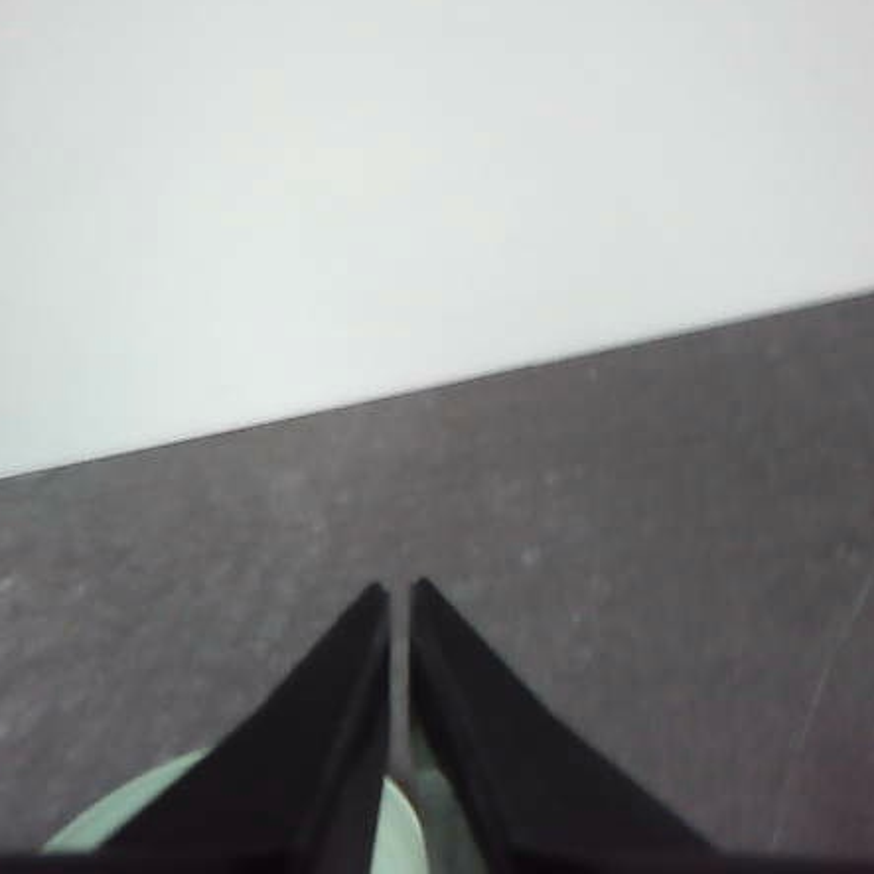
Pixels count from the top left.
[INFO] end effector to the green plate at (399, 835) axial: 165 millimetres
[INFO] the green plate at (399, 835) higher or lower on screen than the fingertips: lower
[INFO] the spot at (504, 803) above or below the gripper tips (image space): below
